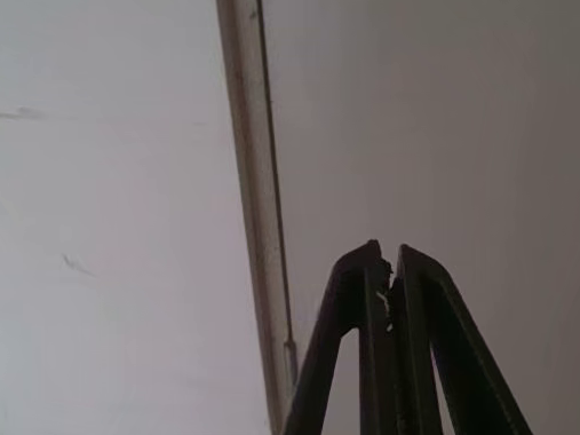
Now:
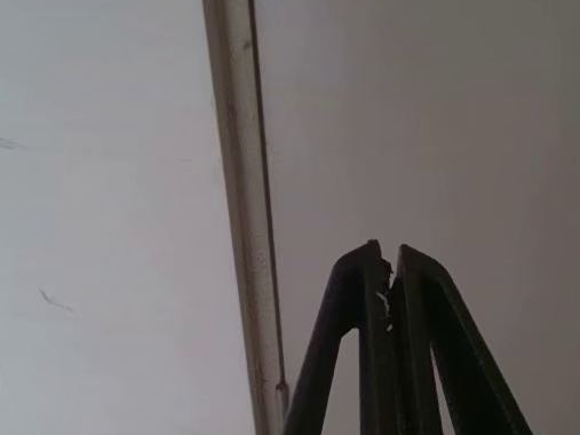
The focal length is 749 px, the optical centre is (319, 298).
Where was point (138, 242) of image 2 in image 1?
[154, 205]
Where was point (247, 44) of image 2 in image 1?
[253, 15]
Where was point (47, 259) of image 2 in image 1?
[69, 225]
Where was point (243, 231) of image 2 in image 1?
[251, 194]
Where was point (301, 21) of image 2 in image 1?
out of view
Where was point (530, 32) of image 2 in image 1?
out of view
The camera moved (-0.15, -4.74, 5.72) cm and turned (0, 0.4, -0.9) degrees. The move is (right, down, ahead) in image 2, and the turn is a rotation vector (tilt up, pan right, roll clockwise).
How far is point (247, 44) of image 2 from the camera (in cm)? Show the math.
In image 1: (253, 15)
Lens distortion: small
With the camera's turn undone = (253, 15) rotated by (0, -0.4, 0.9) degrees = (252, 14)
Disparity in y = 14 - 44 = -30 px
Pixels from centre = 14 - 298 = -284 px
Depth = (focal length * move down - pixels from centre * move ahead) / disparity = (749 * (-4.74) - (-284) * 5.72) / (-30) = (-3550.26 - (-1624.48)) / (-30) = -1925.78 / (-30) = 64.2 cm
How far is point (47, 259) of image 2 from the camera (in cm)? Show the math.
In image 1: (69, 225)
Lens distortion: small
With the camera's turn undone = (69, 225) rotated by (0, -0.4, 0.9) degrees = (64, 221)
Disparity in y = 221 - 259 = -38 px
Pixels from centre = 221 - 298 = -77 px
Depth = (focal length * move down - pixels from centre * move ahead) / disparity = (749 * (-4.74) - (-77) * 5.72) / (-38) = (-3550.26 - (-440.44)) / (-38) = -3109.82 / (-38) = 81.8 cm
